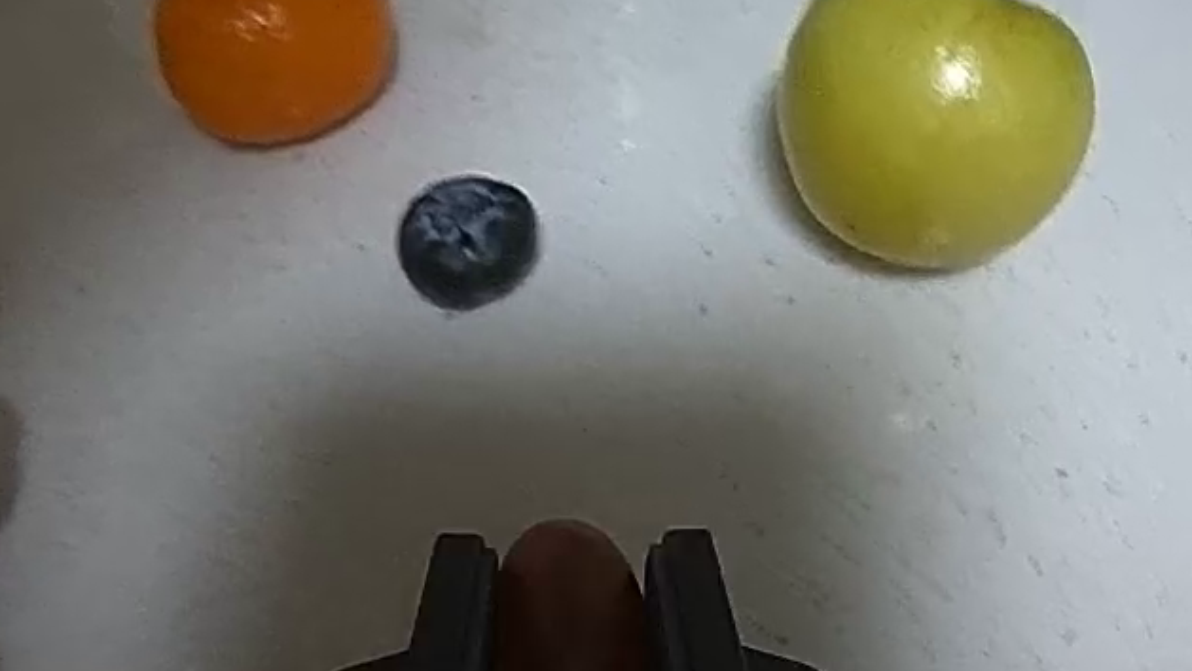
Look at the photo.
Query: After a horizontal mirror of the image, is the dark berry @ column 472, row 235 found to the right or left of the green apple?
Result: Right
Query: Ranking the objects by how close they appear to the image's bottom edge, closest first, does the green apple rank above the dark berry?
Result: No
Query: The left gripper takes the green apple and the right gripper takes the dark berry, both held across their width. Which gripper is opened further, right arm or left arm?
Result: Left arm
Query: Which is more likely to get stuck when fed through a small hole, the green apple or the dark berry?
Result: The green apple
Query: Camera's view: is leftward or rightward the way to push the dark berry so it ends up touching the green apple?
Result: Rightward
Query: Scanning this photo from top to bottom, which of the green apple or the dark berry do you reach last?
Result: The dark berry
